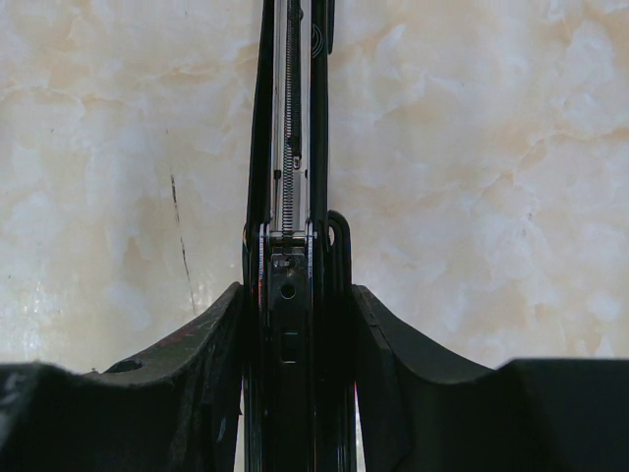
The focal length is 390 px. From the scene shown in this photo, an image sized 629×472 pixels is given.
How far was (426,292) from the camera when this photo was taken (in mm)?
183

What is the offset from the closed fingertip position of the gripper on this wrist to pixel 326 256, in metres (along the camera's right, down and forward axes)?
(0.008, -0.015, -0.028)

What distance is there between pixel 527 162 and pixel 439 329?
91 millimetres

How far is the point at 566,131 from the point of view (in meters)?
0.186

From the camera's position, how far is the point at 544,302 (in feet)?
0.612

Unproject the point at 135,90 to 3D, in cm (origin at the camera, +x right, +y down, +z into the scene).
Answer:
(-8.1, -6.7, 17.3)

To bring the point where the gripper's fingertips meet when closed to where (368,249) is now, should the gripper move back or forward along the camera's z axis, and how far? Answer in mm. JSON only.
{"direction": "forward", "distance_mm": 32}

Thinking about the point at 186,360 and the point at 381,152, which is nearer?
the point at 186,360

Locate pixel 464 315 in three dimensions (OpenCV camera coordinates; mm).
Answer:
(72, 36, 184)

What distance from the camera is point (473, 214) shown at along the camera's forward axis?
0.184 meters

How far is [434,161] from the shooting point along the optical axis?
182 mm

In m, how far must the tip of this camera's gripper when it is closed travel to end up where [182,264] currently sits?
0.063

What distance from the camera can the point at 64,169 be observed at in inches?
6.77

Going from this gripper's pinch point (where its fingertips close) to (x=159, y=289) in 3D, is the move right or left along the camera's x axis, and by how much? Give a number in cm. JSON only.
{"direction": "left", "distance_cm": 6.7}

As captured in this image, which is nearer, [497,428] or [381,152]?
[497,428]

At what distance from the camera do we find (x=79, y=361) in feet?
0.569

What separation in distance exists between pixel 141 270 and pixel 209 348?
0.347ft

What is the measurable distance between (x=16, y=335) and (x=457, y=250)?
20.7cm

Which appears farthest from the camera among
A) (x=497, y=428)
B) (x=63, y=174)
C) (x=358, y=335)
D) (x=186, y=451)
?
(x=63, y=174)

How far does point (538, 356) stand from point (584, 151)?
0.341ft

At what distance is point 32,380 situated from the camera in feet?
0.107

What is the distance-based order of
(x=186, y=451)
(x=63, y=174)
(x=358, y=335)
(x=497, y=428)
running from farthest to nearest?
(x=63, y=174) → (x=358, y=335) → (x=186, y=451) → (x=497, y=428)

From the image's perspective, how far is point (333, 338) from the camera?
12.3 centimetres

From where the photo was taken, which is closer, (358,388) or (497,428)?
(497,428)

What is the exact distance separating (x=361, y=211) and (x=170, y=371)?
0.417 feet

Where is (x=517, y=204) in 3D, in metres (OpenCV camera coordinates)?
(0.098, -0.017, 0.185)

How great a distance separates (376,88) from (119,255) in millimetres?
142
